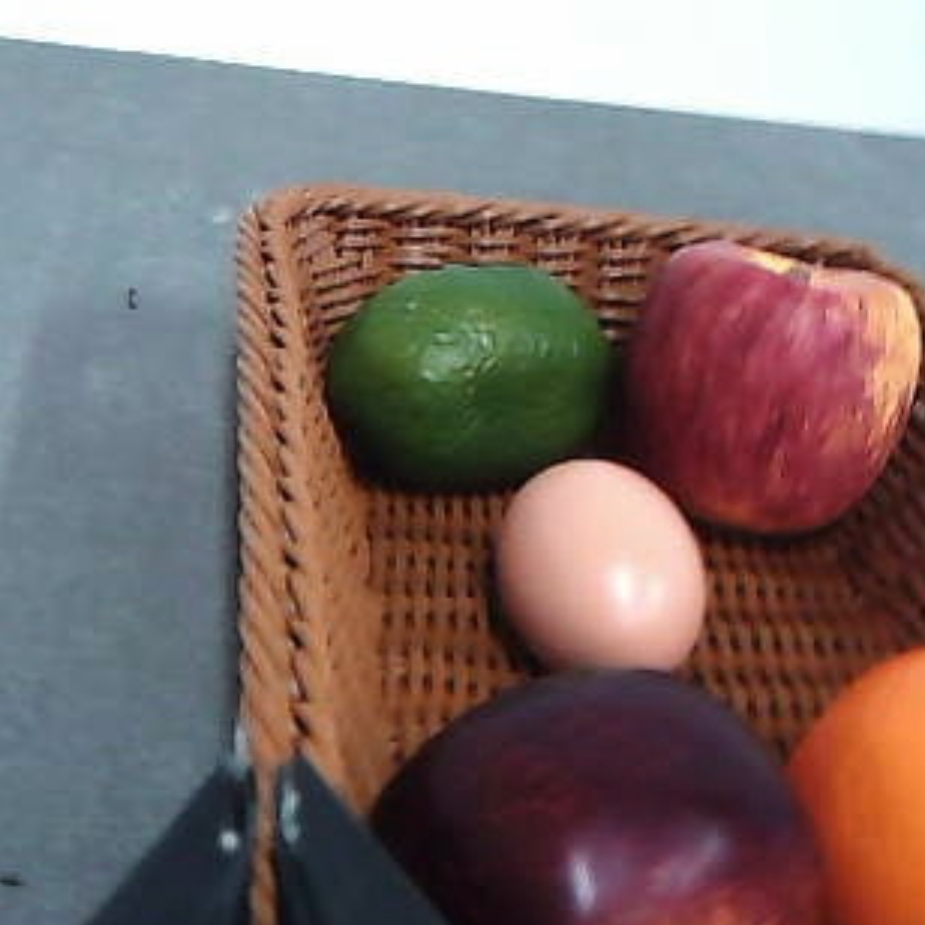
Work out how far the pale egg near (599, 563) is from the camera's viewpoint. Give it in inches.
11.3
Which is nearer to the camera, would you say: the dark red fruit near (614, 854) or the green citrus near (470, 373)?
dark red fruit
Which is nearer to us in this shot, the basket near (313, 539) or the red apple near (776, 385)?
basket
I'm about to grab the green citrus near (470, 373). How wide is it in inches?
2.9
